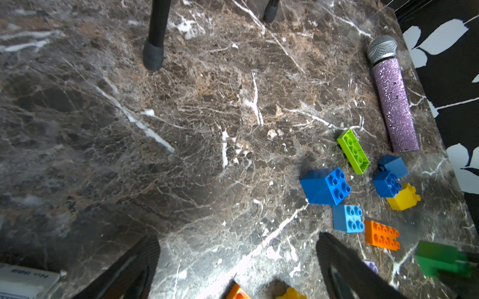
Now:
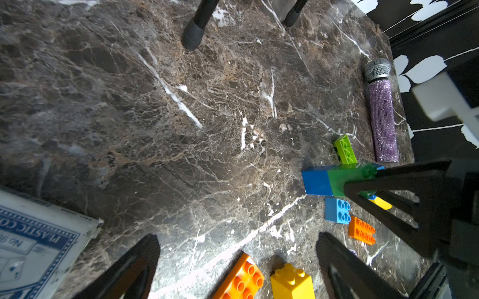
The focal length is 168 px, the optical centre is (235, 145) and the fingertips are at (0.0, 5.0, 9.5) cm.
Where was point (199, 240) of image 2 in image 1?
[180, 277]
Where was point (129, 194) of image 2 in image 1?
[94, 239]
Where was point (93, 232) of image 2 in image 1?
[47, 291]
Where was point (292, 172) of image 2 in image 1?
[287, 181]
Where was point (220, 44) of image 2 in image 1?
[190, 57]
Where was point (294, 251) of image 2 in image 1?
[299, 271]
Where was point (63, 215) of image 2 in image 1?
[9, 279]
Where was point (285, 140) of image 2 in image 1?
[276, 147]
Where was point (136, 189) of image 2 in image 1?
[102, 231]
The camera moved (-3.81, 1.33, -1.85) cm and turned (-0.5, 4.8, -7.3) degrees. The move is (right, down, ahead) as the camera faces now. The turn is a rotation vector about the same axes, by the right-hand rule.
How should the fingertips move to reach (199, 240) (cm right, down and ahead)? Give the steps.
Same point in image 1: (180, 277)
Lens distortion: small
Corrected for the turn = (180, 277) rotated by (0.5, -4.8, 7.3) degrees = (147, 270)
Parallax in x = 147 − 199 = -52 px
Pixels from centre = 147 − 235 = -88 px
Depth = (focal length × move right − pixels from centre × move ahead) ÷ parallax = (168 × (-3.81) − (-88) × (-1.85)) ÷ (-52) = (-640.08 − 162.8) ÷ (-52) = -802.88 ÷ (-52) = 15.4 cm
Right of the camera ≈ -3.2 cm
Down from the camera ≈ 8.2 cm
From the fingertips = (right, down, depth) − fingertips = (-3.2, 8.2, 15.4) − (0.0, 5.0, 9.5) = (-3.2, 3.2, 5.9) cm
Between the fingers? no
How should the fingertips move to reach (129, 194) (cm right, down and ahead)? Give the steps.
Same point in image 1: (94, 239)
Lens distortion: small
Corrected for the turn = (94, 239) rotated by (0.5, -4.8, 7.3) degrees = (57, 224)
Parallax in x = 57 − 129 = -72 px
Pixels from centre = 57 − 235 = -178 px
Depth = (focal length × move right − pixels from centre × move ahead) ÷ parallax = (168 × (-3.81) − (-178) × (-1.85)) ÷ (-72) = (-640.08 − 329.3) ÷ (-72) = -969.38 ÷ (-72) = 13.5 cm
Right of the camera = (x − centre x) × depth ÷ focal length = (129 − 235) × 13.5 ÷ 168 = -8.5 cm
Down from the camera = (y − centre y) × depth ÷ focal length = (194 − 145) × 13.5 ÷ 168 = 3.9 cm
From the fingertips = (right, down, depth) − fingertips = (-8.5, 3.9, 13.5) − (0.0, 5.0, 9.5) = (-8.5, -1.1, 4.0) cm
Between the fingers? no
